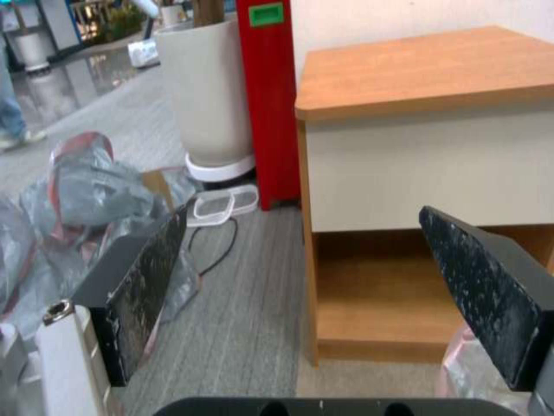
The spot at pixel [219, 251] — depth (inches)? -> 36.2 in
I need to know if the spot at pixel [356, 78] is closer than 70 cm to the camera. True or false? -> true
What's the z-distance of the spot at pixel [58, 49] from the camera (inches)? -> 186.2 in
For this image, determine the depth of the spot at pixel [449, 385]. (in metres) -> 0.278 m
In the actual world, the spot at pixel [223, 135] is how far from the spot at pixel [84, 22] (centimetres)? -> 573.6 cm
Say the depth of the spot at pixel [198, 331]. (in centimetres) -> 71.6 cm
